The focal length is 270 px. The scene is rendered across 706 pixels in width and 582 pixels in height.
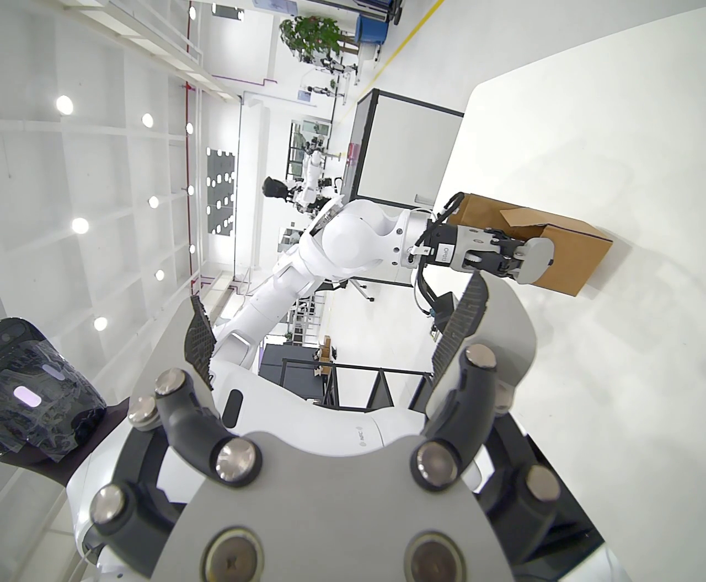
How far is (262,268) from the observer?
6.85m

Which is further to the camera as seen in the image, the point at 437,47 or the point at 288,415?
the point at 437,47

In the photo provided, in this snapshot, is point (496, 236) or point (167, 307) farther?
point (167, 307)

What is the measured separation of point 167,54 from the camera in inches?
163.56

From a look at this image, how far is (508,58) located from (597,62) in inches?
64.38

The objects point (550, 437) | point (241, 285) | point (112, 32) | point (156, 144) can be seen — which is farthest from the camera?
point (241, 285)

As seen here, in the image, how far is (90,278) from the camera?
13.313 ft

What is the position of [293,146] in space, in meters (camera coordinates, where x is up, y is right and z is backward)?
(3.046, -1.090, -5.918)

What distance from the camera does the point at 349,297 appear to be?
14.769 ft

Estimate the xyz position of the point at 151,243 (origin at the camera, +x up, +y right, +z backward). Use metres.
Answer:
(0.765, -3.776, -5.231)

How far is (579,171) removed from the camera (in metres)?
0.37

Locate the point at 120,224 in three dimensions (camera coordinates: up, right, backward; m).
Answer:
(1.013, -3.831, -4.500)

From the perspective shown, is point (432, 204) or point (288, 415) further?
point (432, 204)

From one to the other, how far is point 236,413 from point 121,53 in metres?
6.32

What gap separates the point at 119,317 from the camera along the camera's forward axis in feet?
15.22

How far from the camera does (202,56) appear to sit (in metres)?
5.23

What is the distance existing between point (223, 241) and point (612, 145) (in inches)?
285.74

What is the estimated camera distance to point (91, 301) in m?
4.10

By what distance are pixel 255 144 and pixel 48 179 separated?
373.5 cm

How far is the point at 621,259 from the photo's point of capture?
0.30m

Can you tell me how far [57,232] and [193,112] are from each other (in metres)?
3.90

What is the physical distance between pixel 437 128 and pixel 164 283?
6.33 m

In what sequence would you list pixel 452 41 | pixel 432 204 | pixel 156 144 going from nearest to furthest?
pixel 432 204
pixel 452 41
pixel 156 144
